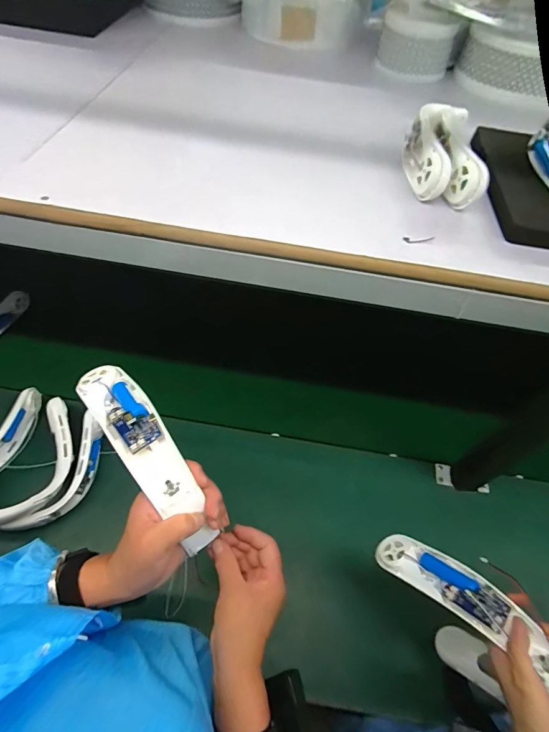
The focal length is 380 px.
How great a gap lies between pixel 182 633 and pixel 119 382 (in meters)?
0.27

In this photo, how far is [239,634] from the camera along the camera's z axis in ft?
1.17

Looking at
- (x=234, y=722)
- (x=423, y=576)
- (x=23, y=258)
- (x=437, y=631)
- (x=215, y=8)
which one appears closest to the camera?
(x=234, y=722)

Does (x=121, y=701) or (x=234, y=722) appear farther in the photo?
(x=234, y=722)

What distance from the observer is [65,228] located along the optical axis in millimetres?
403

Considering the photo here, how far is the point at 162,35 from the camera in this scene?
719mm

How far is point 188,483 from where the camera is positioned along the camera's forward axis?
35.5cm

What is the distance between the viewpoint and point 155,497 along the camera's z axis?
1.125 ft

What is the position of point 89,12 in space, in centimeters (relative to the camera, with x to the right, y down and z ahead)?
(-33.6, -64.3, 68.4)

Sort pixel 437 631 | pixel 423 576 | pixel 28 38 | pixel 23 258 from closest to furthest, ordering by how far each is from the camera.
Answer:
pixel 423 576 → pixel 437 631 → pixel 28 38 → pixel 23 258

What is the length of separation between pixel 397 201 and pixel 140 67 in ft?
1.60

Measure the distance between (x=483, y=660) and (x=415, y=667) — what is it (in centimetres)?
10.8

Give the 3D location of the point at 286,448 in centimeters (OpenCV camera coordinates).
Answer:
(2.2, 16.1, 73.3)

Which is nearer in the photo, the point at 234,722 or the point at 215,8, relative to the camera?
the point at 234,722

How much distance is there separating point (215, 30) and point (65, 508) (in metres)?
0.94

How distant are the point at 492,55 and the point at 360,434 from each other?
0.69m

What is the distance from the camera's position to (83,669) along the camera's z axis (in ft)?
0.87

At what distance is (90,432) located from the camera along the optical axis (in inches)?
26.74

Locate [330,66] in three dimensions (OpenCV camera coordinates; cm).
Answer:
(10.4, -56.0, 70.3)

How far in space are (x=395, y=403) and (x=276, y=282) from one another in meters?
0.51

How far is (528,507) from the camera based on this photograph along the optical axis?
0.78 metres

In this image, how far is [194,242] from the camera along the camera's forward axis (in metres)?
0.39

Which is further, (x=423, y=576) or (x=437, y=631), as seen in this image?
(x=437, y=631)
